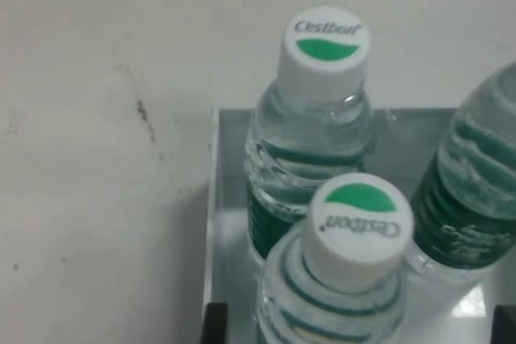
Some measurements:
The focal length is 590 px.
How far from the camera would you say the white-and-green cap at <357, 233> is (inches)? 7.1
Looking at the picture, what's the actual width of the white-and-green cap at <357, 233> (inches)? 1.2
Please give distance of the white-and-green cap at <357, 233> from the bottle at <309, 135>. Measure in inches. 2.7
